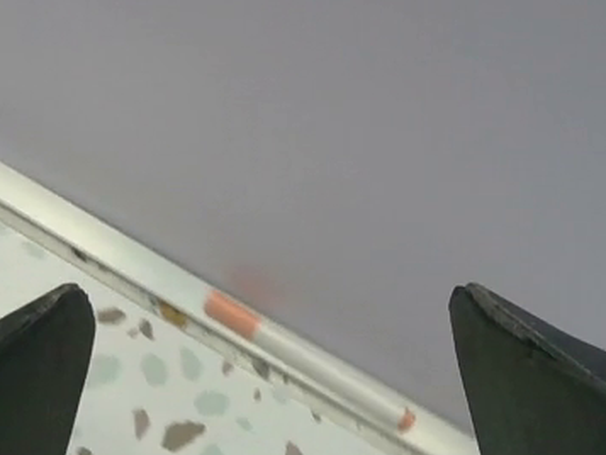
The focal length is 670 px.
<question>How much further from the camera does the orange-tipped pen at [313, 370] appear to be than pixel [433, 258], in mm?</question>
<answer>Taking pixel [433, 258] as the reference, the orange-tipped pen at [313, 370] is farther away by 78 mm.</answer>
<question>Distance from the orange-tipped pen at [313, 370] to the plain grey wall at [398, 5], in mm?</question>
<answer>Going straight from the plain grey wall at [398, 5] to the orange-tipped pen at [313, 370] covers 205 mm.</answer>
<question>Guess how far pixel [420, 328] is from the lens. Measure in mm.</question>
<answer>Pixel [420, 328] is at a depth of 301 mm.</answer>
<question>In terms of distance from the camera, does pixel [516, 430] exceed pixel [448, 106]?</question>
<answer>nope</answer>
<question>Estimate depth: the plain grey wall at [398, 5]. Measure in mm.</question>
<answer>The camera is separated from the plain grey wall at [398, 5] by 194 mm.</answer>
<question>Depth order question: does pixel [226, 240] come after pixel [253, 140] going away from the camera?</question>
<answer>yep</answer>
